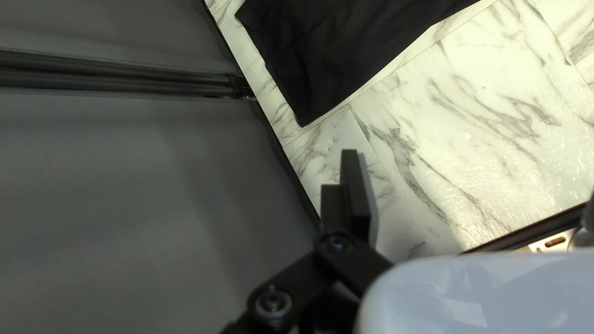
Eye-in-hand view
In this image, the depth of the point at (448, 333) is roughly 6 cm.
In this photo, of the point at (572, 164) and the point at (177, 13), the one closer to the camera is the point at (572, 164).
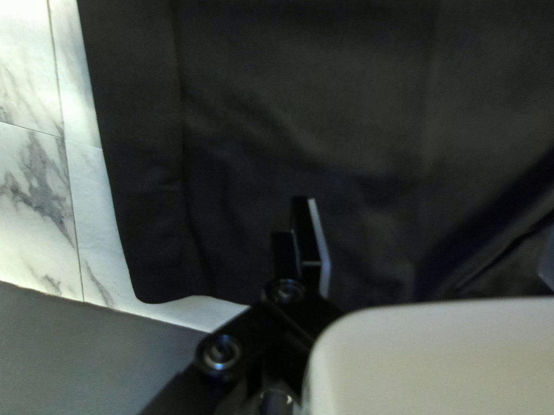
In this image, the depth of the point at (64, 212) is roughly 25 cm.
In this photo, of the point at (90, 315) and the point at (442, 175), the one closer to the camera is the point at (442, 175).
